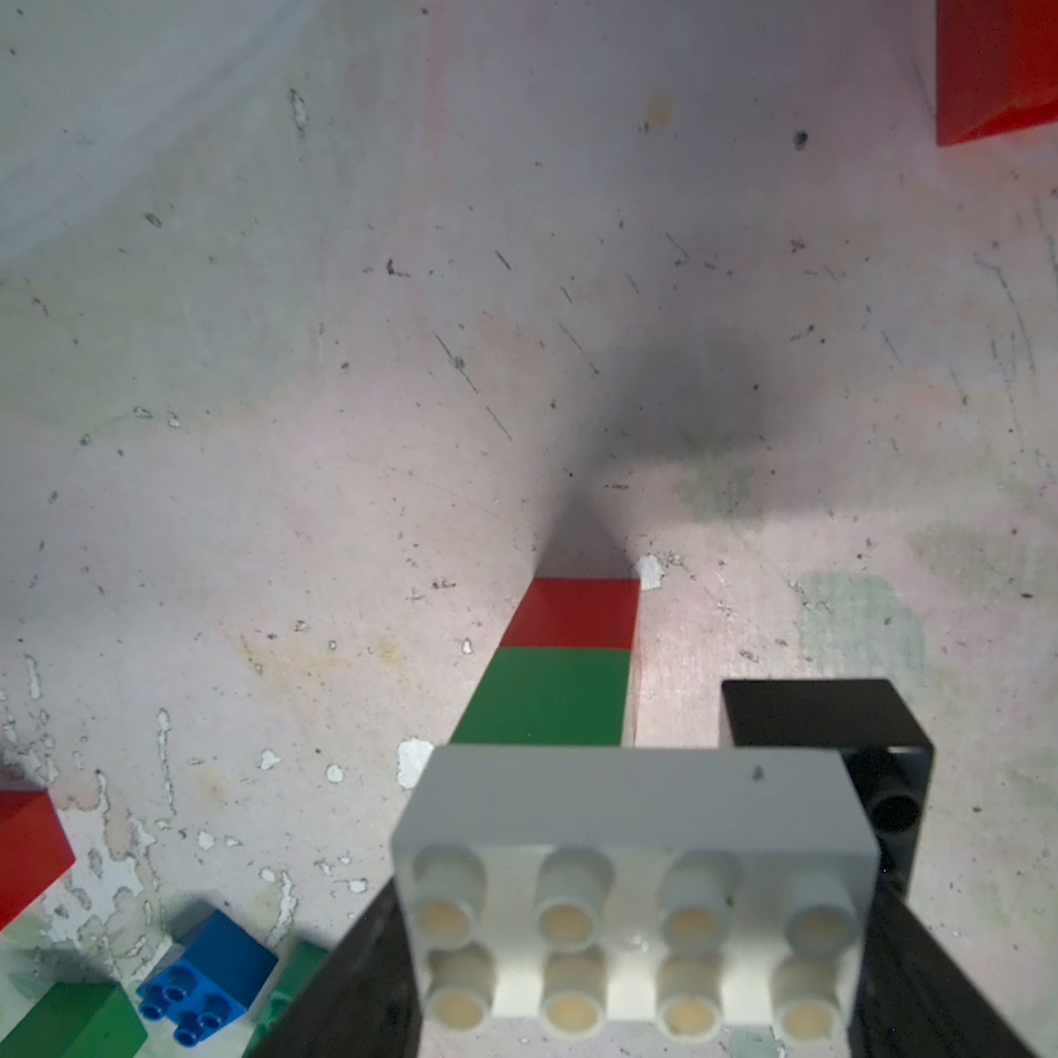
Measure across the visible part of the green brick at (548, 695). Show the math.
True size ≈ 3.2 cm
Edges: (474, 694), (626, 698)
Apparent size = √((626 - 474)² + (698 - 694)²) = 152 px
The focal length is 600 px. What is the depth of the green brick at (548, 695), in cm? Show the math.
Distance = focal length × true size / apparent size = 600 × 3.2 / 152 = 12.6 cm
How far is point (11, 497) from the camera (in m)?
0.184
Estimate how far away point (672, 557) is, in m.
0.172
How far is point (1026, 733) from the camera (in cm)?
18.1
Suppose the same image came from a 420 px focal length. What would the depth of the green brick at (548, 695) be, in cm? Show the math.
Distance = focal length × true size / apparent size = 420 × 3.2 / 152 = 8.8 cm
